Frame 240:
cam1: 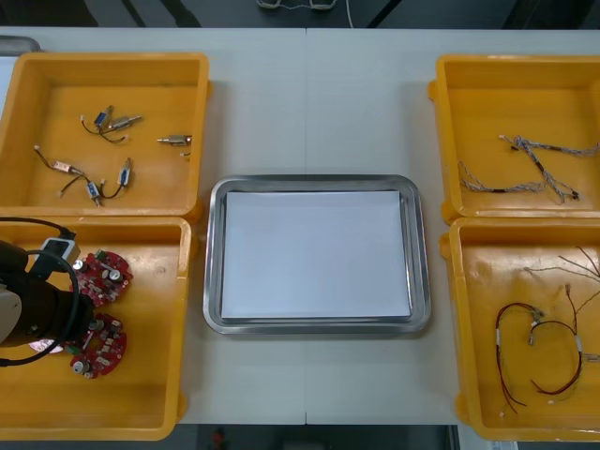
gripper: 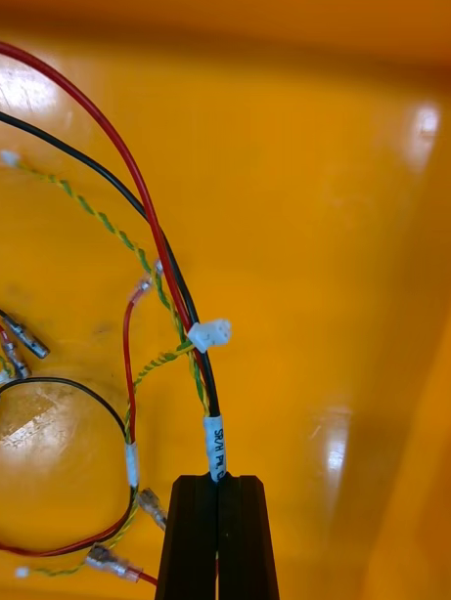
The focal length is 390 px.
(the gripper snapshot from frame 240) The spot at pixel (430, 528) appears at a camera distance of 15.4 cm.
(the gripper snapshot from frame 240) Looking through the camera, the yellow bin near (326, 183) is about 14.0 cm away.
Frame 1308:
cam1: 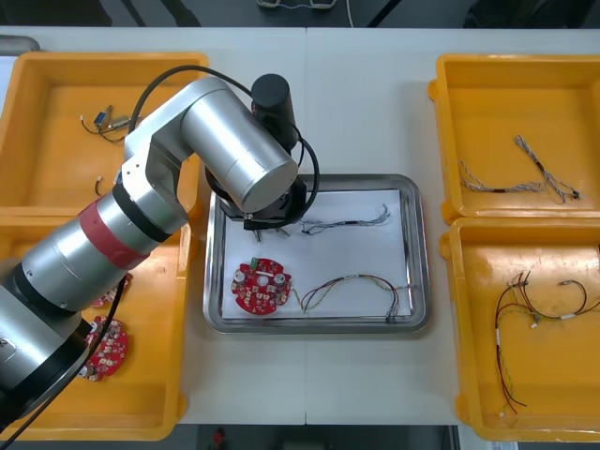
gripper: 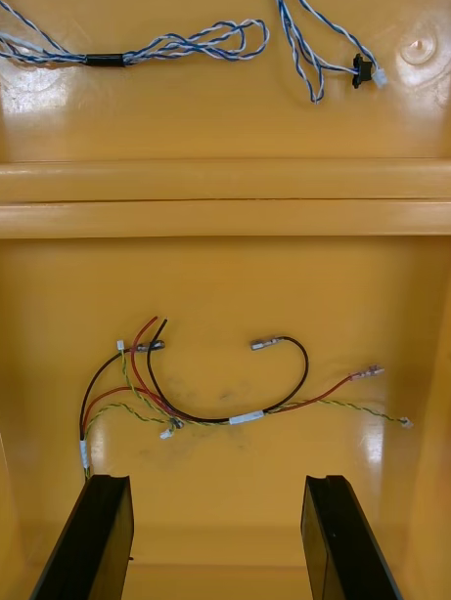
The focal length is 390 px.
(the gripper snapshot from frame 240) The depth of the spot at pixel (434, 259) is 14.8 cm.
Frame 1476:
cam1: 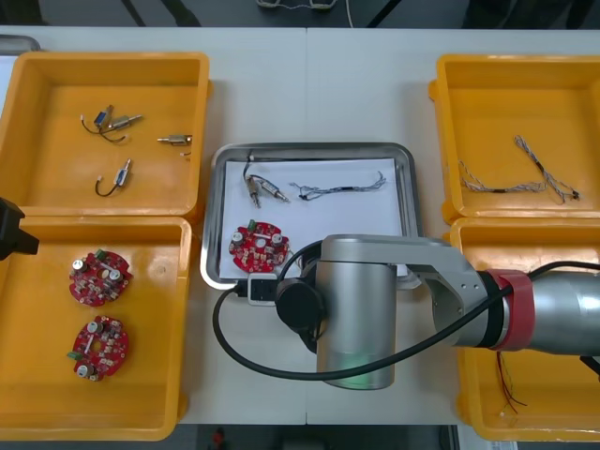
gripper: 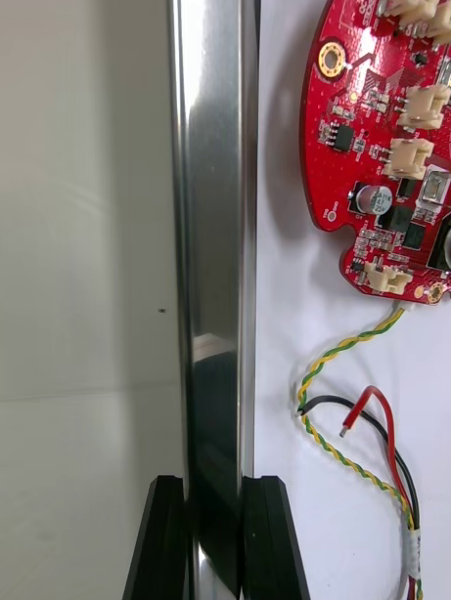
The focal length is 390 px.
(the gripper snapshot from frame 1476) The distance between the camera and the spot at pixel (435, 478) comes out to 20.6 cm.
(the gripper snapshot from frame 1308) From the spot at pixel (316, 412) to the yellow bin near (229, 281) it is 11.0 cm.
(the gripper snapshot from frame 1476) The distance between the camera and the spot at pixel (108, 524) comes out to 16.4 cm.
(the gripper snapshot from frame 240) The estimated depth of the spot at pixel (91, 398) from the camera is 16.7 cm.
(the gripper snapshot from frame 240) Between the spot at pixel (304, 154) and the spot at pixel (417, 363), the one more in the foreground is the spot at pixel (304, 154).
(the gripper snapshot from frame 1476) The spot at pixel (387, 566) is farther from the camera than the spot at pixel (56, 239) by 8.8 cm.
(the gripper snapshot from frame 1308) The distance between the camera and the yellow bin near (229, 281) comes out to 23.6 cm.
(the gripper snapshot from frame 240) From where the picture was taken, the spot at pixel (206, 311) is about 15.5 cm away.
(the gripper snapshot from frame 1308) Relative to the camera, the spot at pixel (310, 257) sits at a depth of 23.2 cm.
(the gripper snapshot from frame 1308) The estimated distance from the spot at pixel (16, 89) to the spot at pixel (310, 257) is 18.9 cm.
